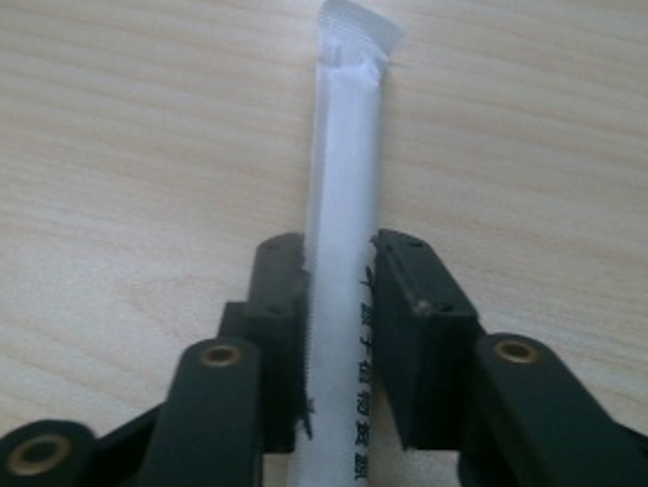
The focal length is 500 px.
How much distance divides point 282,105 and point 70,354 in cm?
8.4

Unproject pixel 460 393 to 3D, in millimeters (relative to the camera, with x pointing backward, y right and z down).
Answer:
(-77, 20, 23)

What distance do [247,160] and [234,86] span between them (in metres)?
0.025

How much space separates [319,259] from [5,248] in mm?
79

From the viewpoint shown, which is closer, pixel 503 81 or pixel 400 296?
pixel 400 296

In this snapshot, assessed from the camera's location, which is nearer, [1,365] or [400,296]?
[400,296]

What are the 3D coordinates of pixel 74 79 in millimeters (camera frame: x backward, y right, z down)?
(-138, -72, -47)

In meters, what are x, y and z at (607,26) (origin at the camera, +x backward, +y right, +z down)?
(-0.161, 0.088, -0.068)

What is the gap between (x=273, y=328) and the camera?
7.4cm

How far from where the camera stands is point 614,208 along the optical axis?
133mm

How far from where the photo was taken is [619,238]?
0.130 metres

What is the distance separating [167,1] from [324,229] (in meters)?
0.105

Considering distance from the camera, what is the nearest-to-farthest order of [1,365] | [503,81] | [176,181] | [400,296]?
[400,296], [1,365], [176,181], [503,81]

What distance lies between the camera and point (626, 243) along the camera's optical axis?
12.9cm

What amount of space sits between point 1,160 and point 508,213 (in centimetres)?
13.3

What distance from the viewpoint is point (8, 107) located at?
0.133 meters

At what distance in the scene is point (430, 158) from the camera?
0.444 ft

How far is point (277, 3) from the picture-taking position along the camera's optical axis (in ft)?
0.511

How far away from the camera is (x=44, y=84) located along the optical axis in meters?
0.137

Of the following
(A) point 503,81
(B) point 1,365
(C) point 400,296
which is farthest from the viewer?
(A) point 503,81

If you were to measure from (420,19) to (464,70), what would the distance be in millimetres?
23

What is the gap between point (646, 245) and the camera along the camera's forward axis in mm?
129

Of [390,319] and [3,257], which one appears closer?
[390,319]
